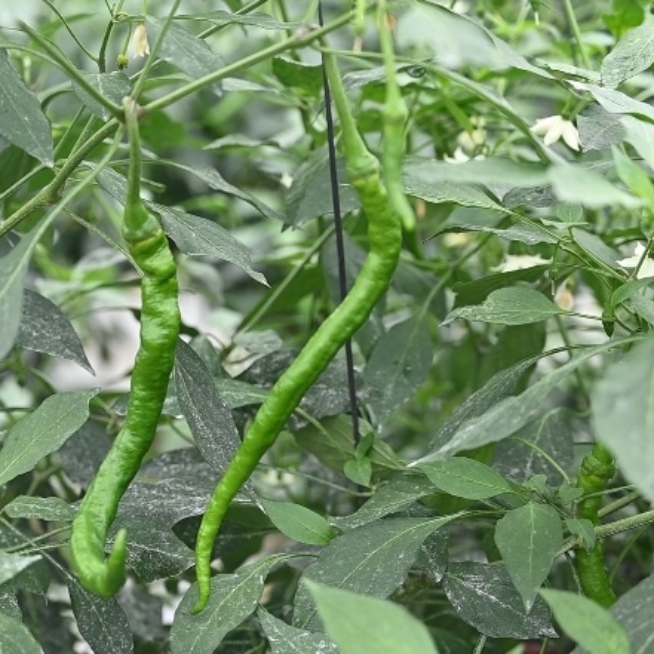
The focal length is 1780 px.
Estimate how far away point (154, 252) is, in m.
0.773
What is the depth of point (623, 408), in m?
0.667
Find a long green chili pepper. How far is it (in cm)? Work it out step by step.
Location: (322, 337)
Edges: (197, 608), (389, 146)
Size in the image = sqrt((389 - 197)**2 + (608 - 146)**2) = 500 px
Real size ~ 21.5 cm
Distance = focal length * real size / size in the image = 1780 * 21.5 / 500 = 76.5 cm
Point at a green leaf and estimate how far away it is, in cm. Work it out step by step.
Location: (504, 408)
Edges: (414, 464), (614, 343)
Size in the image = sqrt((614 - 414)**2 + (464 - 343)**2) = 234 px
Real size ~ 9.8 cm
Distance = focal length * real size / size in the image = 1780 * 9.8 / 234 = 74.5 cm
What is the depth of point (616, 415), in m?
0.665
